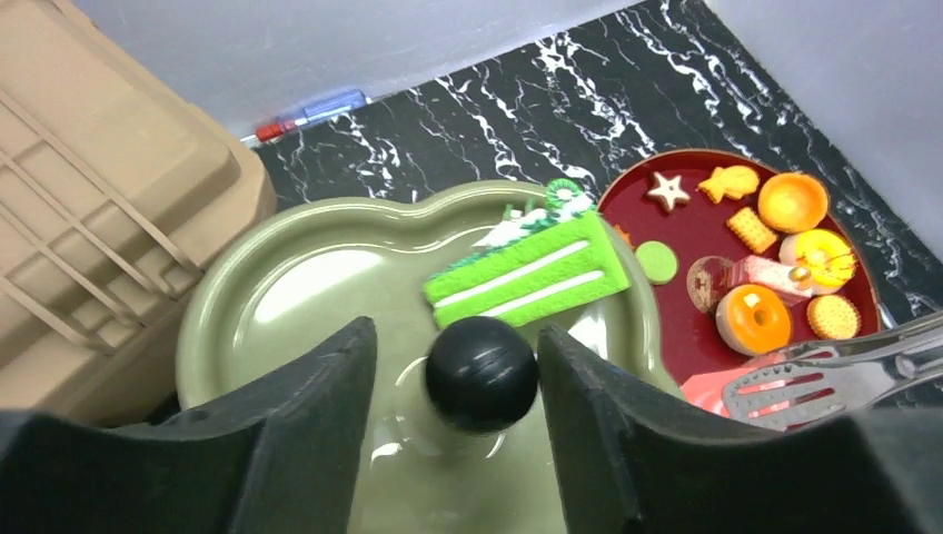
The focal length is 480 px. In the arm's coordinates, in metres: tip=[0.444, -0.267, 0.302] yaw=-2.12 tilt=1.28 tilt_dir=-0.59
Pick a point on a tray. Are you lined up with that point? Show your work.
Tray: pixel (695, 233)
Where the gripper would land, going straight down: (418, 420)
Offset right in the image ≈ 0.285 m
Offset up in the image ≈ 0.192 m
Image right, in the arm's axes = (cos(yaw), sin(yaw)) = (cos(-2.12), sin(-2.12)) = (-0.522, -0.853)
Image up, in the arm's axes = (-sin(yaw), cos(yaw)) = (0.853, -0.522)
Move = offset right × image right + offset up × image up = 0.285 × (-0.522, -0.853) + 0.192 × (0.853, -0.522) = (0.015, -0.343) m
Goal = tip + move = (0.444, -0.267) + (0.015, -0.343) = (0.459, -0.610) m
Distance to move = √(0.015² + (-0.343)²) = 0.343 m
Lined up (within 0.02 m)? 0.343 ≥ 0.02, so no
